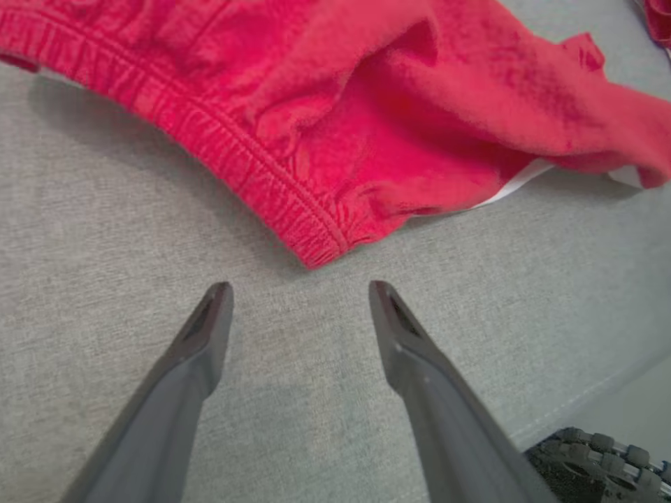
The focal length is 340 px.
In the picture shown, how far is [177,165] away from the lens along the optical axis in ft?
0.473

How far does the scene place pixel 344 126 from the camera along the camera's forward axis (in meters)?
0.135

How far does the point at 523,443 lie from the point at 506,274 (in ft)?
0.264

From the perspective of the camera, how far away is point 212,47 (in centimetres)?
10.6

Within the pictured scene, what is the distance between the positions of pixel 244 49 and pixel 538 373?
19.0 cm

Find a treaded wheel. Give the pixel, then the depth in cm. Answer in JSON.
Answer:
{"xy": [604, 461], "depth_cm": 35.5}

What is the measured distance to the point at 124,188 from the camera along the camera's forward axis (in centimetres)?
13.5

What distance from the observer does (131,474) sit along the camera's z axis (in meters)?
0.050

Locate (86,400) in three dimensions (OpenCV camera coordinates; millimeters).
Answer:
(-87, 52, 110)

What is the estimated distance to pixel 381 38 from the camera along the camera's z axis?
118 millimetres

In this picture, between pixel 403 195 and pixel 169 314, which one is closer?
pixel 169 314

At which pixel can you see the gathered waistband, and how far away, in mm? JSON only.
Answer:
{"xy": [254, 175], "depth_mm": 115}

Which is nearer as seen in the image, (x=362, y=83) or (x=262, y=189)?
(x=262, y=189)

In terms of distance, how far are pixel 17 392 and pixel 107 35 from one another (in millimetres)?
120

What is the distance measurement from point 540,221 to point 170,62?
19.5 centimetres

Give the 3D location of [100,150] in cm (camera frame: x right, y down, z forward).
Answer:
(-9.9, -4.3, 13.7)

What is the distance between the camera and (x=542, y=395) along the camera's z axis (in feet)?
0.557

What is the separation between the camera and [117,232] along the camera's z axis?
0.422 ft

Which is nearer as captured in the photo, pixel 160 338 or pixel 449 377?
pixel 449 377
